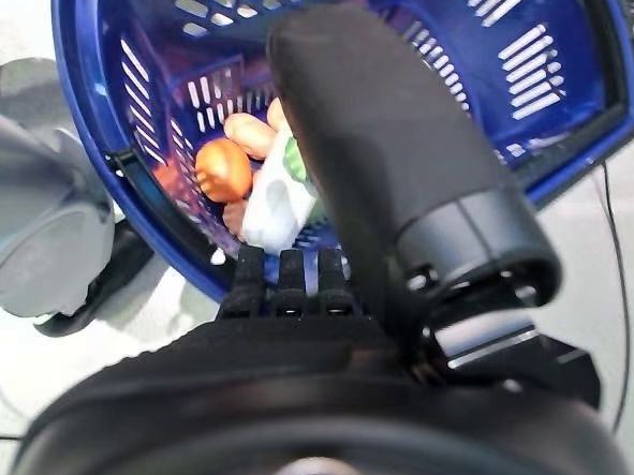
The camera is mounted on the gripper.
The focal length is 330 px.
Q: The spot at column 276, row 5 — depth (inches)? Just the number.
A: 13
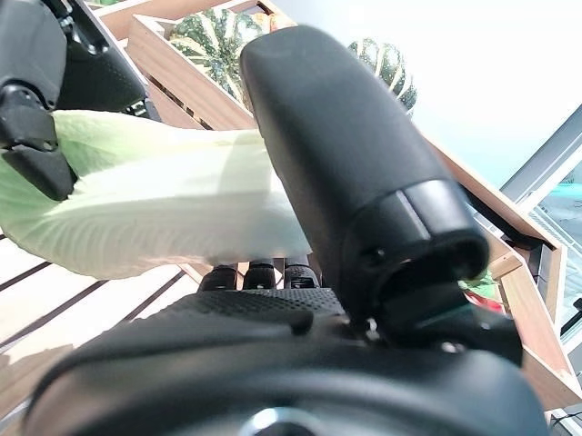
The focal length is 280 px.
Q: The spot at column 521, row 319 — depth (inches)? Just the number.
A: 22
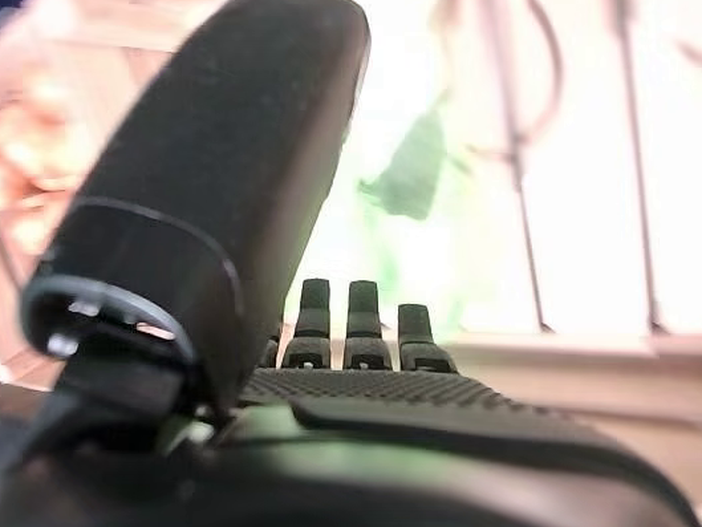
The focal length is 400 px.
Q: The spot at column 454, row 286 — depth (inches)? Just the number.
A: 15
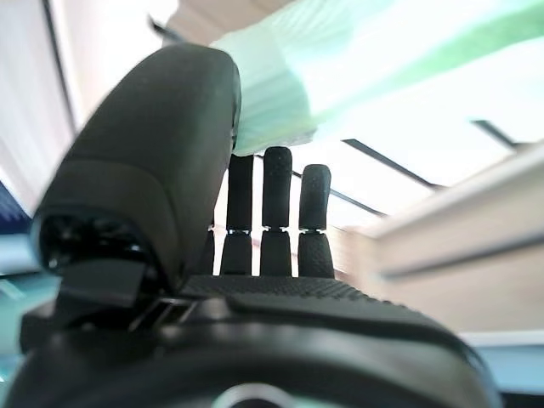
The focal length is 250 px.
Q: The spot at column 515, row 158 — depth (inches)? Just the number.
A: 9
